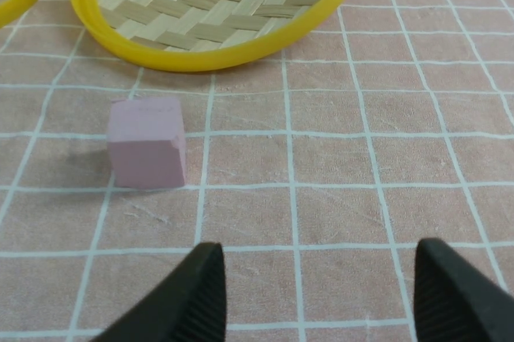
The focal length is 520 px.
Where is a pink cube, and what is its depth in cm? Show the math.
Location: (144, 124)
Edge pixels: (145, 97), (147, 189)
Apparent size = √((147 − 145)² + (189 − 97)²) = 92 px
Real size ≈ 4.8 cm
Distance = focal length × real size ÷ apparent size = 520 × 4.8 ÷ 92 = 27.1 cm
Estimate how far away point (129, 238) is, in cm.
25.4
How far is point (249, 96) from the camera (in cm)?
33.8
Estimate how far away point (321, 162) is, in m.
0.298
